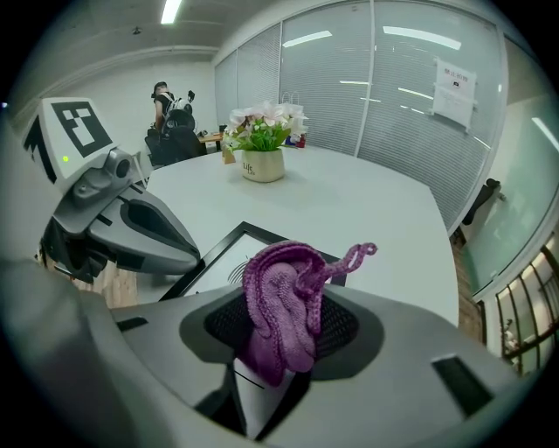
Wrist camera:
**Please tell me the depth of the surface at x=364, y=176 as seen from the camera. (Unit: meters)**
0.428

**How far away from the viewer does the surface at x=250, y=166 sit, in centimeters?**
32.1

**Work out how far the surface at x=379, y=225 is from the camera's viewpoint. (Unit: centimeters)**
21.3

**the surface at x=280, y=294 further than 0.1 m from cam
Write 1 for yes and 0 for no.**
0

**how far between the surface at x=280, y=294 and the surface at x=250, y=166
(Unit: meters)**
0.316

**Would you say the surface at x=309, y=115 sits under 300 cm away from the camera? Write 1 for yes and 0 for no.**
1

